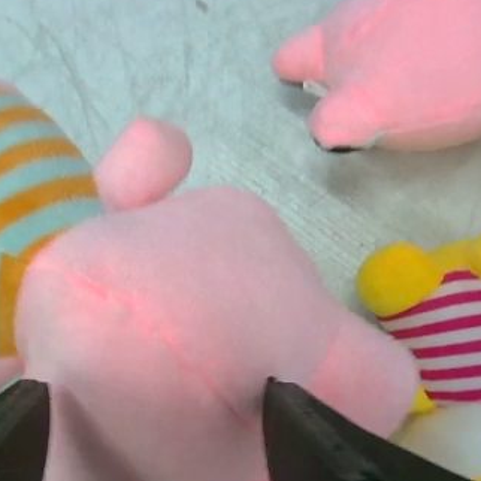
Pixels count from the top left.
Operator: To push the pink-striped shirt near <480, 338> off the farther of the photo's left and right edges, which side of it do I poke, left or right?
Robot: right
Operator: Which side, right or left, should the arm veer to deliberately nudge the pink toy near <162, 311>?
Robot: left
